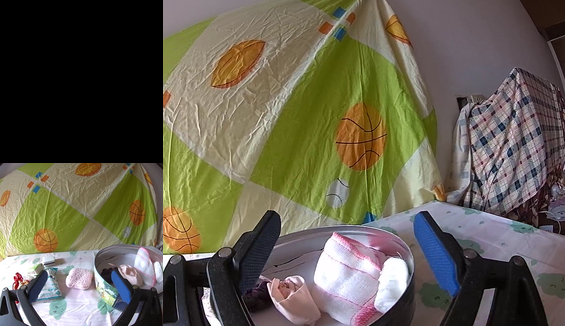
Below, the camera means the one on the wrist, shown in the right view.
[request] Measure the point at (192, 173) to the towel near (347, 277), straight line.
(a) 185 mm
(b) 407 mm
[reply] (b)
[request] Measure the point at (338, 160) to the tin near (404, 295), straight line.
(a) 214 mm
(b) 358 mm
[reply] (b)
[request] Measure the point at (364, 285) to the point at (372, 266), straight line.
(a) 34 mm
(b) 53 mm
(c) 14 mm
(d) 22 mm
[reply] (a)
[request] Measure the point at (185, 134) to the point at (262, 78), straight line.
(a) 492 mm
(b) 1026 mm
(c) 236 mm
(d) 113 mm
[reply] (c)
